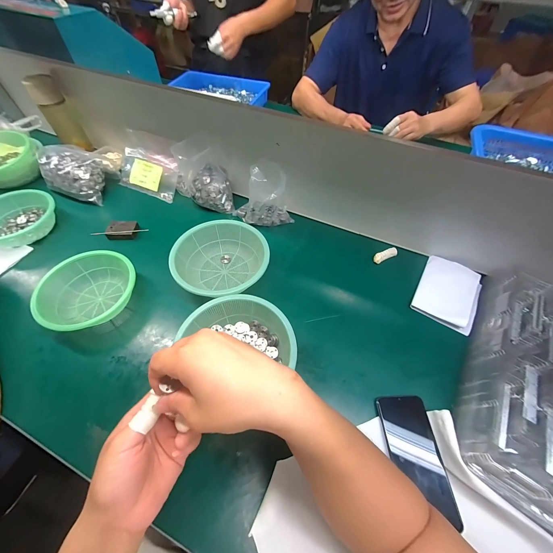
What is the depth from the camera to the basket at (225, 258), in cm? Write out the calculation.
Edges: (168, 258), (270, 258)
Actual size across the line of sight: about 21.0 cm
Apparent size = 270 - 168 = 102 px
Focal length: about 250 px
Distance = focal length * actual size / apparent size = 250 * 21.0 / 102 = 51.5 cm
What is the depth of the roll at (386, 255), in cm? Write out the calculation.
Edges: (373, 261), (397, 249)
Actual size across the line of sight: about 6.0 cm
Apparent size = sqrt((397 - 373)^2 + (261 - 249)^2) = 27 px
Distance = focal length * actual size / apparent size = 250 * 6.0 / 27 = 55.6 cm
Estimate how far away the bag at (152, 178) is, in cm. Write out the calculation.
Edges: (122, 164), (176, 183)
Actual size across the line of sight: about 15.6 cm
Apparent size = sqrt((176 - 122)^2 + (183 - 164)^2) = 57 px
Distance = focal length * actual size / apparent size = 250 * 15.6 / 57 = 68.4 cm
